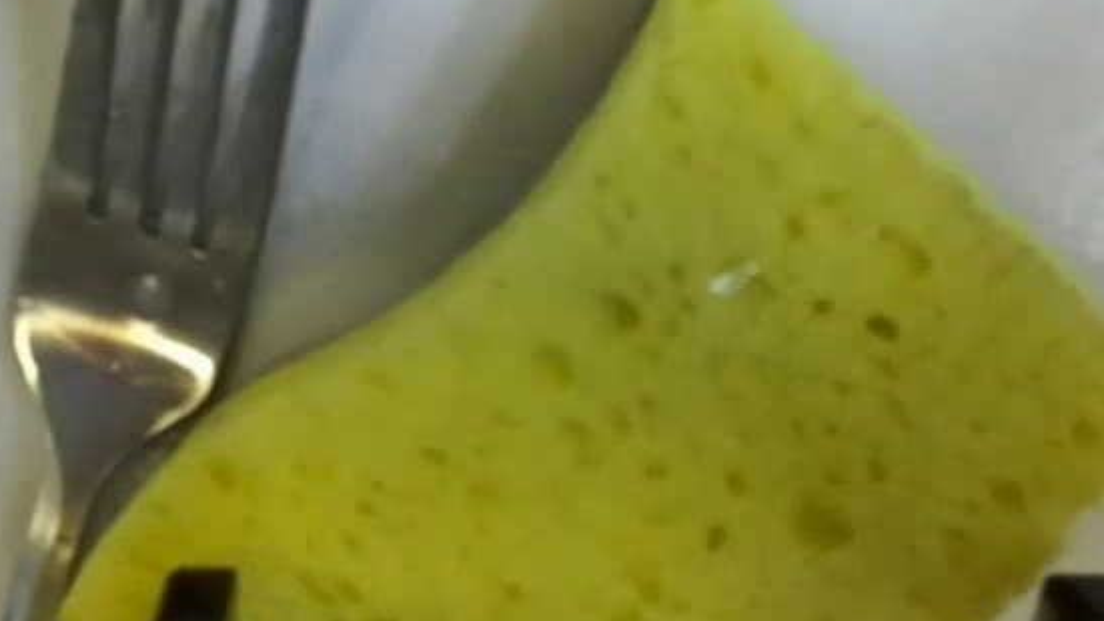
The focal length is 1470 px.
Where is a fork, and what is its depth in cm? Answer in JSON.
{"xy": [155, 187], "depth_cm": 16.9}
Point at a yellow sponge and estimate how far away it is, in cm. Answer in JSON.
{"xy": [646, 497], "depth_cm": 16.6}
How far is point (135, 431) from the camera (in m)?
0.178
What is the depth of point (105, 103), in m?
0.167
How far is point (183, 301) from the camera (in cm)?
17.3
